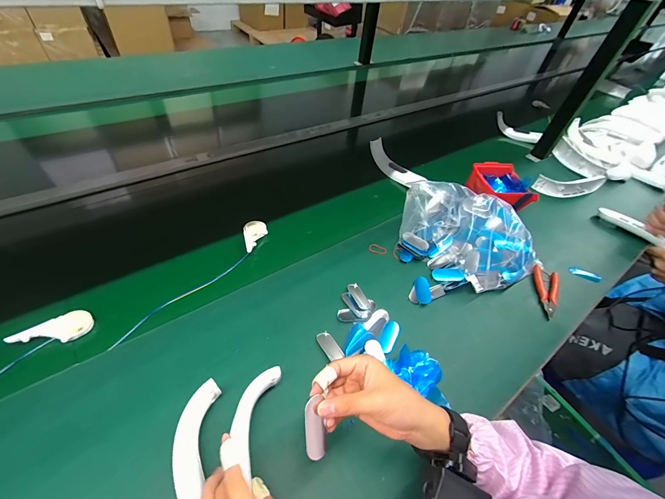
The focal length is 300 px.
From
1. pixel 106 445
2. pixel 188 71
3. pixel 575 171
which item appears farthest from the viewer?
pixel 188 71

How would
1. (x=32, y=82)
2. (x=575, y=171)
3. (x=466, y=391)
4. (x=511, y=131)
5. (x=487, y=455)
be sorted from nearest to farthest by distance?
(x=487, y=455) < (x=466, y=391) < (x=575, y=171) < (x=511, y=131) < (x=32, y=82)

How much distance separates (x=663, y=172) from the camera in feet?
3.013

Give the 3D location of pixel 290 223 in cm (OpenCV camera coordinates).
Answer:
(-9.0, -5.6, 64.0)

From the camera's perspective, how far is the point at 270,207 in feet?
7.060

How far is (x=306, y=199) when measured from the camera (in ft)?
6.644

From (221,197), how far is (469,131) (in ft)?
5.186

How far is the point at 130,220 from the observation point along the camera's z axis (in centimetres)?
175.7

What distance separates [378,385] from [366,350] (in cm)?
15.8

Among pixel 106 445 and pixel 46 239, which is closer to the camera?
pixel 106 445

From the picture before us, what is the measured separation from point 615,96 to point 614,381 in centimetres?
140.5

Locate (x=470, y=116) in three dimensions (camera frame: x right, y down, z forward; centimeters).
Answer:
(57.9, -55.6, 126.3)

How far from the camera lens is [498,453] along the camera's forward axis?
1.052 feet

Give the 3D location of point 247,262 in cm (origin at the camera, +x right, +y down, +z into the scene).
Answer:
(-16.8, 2.6, 59.6)

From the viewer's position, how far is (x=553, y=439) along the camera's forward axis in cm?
61.5

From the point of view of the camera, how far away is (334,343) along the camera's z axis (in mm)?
466

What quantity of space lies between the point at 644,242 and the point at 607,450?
1.548 ft

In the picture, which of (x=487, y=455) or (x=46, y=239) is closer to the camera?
(x=487, y=455)

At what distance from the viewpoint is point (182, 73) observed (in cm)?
234.7

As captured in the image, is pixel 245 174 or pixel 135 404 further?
pixel 245 174

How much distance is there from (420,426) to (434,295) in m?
0.286

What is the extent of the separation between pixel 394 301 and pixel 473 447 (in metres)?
0.257

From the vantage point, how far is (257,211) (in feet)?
7.129
